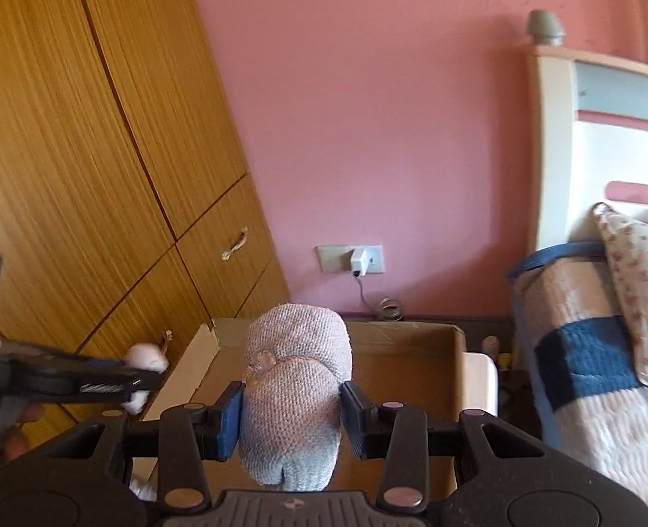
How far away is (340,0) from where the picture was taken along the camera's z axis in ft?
2.012

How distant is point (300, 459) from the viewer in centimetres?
10.8

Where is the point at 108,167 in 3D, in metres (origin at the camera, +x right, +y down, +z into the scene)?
(-0.313, -0.150, 0.469)

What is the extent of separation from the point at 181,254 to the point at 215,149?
244mm

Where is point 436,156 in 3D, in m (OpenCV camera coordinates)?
(0.246, -0.236, 0.761)

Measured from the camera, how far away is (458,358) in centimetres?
32.4

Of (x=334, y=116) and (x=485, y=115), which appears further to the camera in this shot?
(x=334, y=116)

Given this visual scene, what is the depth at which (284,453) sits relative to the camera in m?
0.107

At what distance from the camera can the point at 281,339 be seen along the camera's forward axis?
13.4cm

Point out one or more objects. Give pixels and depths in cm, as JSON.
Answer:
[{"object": "grey roll", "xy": [293, 398], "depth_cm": 11.4}]

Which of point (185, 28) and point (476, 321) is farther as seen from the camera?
point (476, 321)

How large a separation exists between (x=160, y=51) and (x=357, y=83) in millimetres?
396

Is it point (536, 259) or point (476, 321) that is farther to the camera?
point (476, 321)

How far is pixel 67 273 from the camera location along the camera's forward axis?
40.5 cm

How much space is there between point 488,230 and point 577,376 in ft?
1.446

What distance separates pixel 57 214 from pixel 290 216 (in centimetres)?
61.0

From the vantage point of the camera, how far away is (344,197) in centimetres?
87.6

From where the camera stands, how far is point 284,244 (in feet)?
3.268
